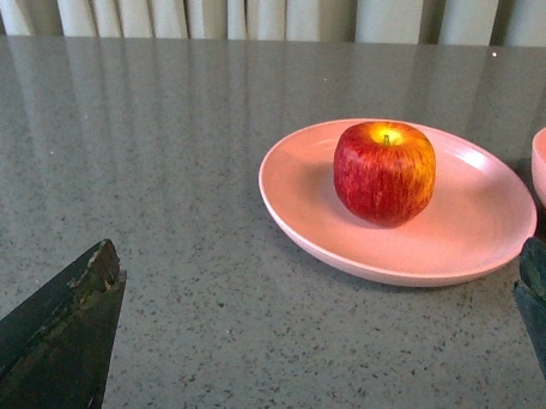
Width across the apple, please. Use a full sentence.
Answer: The breadth of the apple is about 6.7 centimeters.
